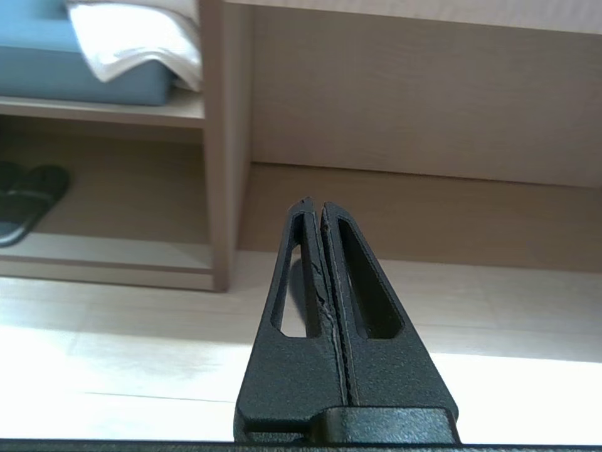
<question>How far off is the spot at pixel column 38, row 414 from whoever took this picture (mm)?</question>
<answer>683mm</answer>
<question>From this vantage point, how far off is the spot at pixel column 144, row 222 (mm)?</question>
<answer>951mm</answer>
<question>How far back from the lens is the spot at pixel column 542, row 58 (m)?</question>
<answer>1.079m</answer>
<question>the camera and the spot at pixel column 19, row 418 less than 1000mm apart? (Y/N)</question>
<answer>Y</answer>
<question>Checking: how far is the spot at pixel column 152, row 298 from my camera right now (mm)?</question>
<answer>883mm</answer>
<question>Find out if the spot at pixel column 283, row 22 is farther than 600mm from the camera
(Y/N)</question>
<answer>Y</answer>
